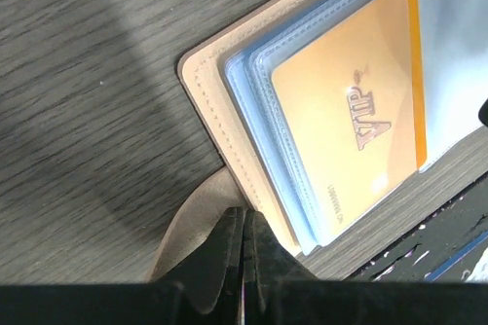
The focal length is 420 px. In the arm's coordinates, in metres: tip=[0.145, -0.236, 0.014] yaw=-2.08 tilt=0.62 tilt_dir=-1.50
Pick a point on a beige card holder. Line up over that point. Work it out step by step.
Beige card holder: at (201, 62)
Going straight down, the gripper lands at: (234, 211)
Error right in the image ≈ -0.012 m
Error up in the image ≈ 0.058 m
Image right, in the arm's axes = (cos(yaw), sin(yaw)) = (cos(-2.08), sin(-2.08)) = (-0.487, -0.873)
Image up, in the arm's axes = (-sin(yaw), cos(yaw)) = (0.873, -0.487)
Move = error right * image right + error up * image up = -0.012 * (-0.487, -0.873) + 0.058 * (0.873, -0.487) = (0.056, -0.018) m
Target = tip + move = (0.145, -0.236) + (0.056, -0.018) = (0.201, -0.254) m
Distance to move = sqrt(0.056^2 + (-0.018)^2) = 0.059 m
Lined up before moving (within 0.02 m)? 0.059 >= 0.02, so no
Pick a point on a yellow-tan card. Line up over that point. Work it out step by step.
Yellow-tan card: at (350, 82)
Going straight down, the gripper lands at: (234, 211)
Error right in the image ≈ 0.037 m
Error up in the image ≈ 0.045 m
Image right, in the arm's axes = (cos(yaw), sin(yaw)) = (cos(-2.08), sin(-2.08)) = (-0.487, -0.873)
Image up, in the arm's axes = (-sin(yaw), cos(yaw)) = (0.873, -0.487)
Move = error right * image right + error up * image up = 0.037 * (-0.487, -0.873) + 0.045 * (0.873, -0.487) = (0.021, -0.054) m
Target = tip + move = (0.145, -0.236) + (0.021, -0.054) = (0.166, -0.290) m
Distance to move = sqrt(0.021^2 + (-0.054)^2) = 0.058 m
Lined up before moving (within 0.02 m)? 0.058 >= 0.02, so no
